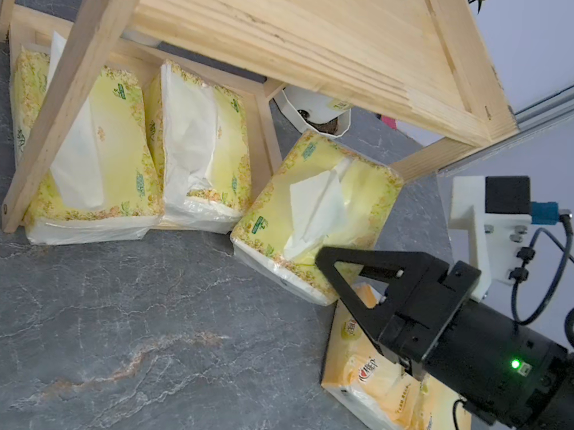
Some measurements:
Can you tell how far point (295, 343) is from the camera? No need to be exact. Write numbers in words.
Four hundred twenty-nine millimetres.

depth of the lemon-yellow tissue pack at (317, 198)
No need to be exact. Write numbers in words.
Three hundred thirty-five millimetres.

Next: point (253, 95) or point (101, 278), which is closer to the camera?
Point (101, 278).

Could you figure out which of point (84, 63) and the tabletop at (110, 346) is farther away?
The tabletop at (110, 346).

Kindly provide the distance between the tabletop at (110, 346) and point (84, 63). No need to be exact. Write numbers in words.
Two hundred thirteen millimetres.

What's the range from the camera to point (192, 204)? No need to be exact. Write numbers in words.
Three hundred three millimetres.

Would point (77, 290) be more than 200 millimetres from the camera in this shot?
Yes.

